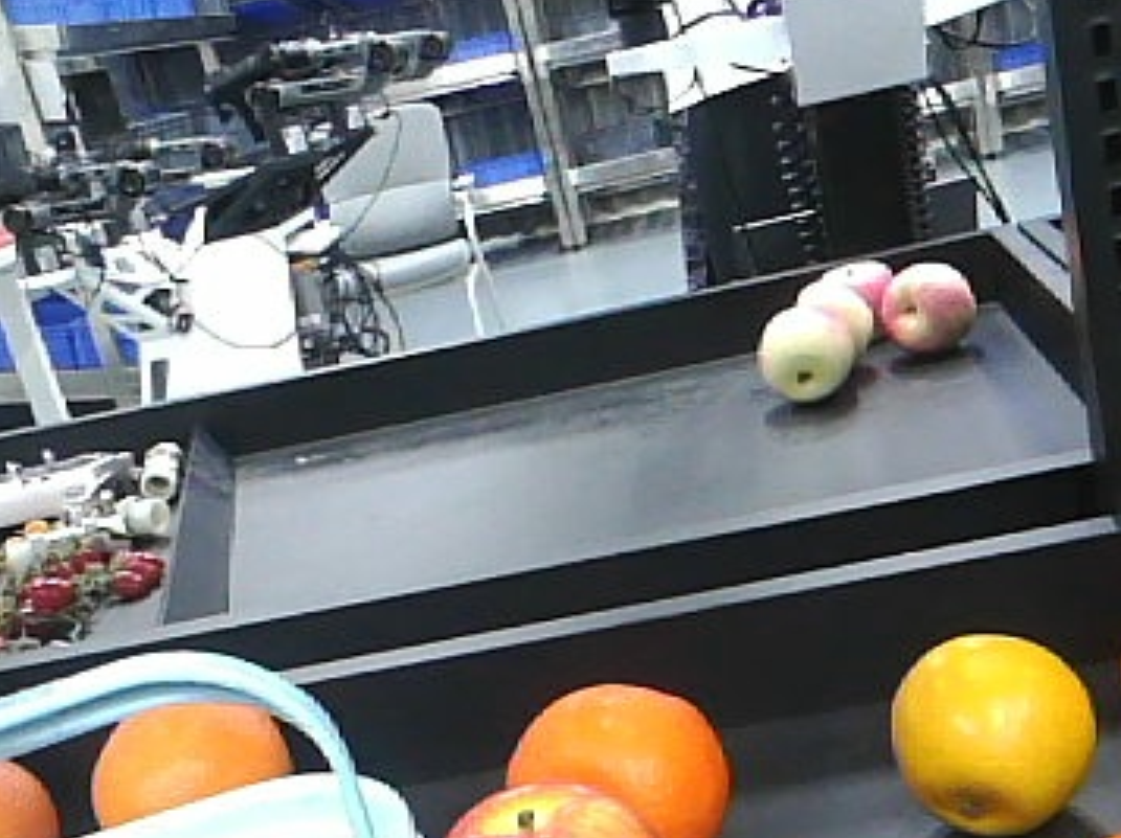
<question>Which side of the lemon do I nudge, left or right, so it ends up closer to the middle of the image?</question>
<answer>right</answer>
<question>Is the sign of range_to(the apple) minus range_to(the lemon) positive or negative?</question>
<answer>positive</answer>
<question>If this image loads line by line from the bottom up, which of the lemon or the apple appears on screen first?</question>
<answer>the lemon</answer>
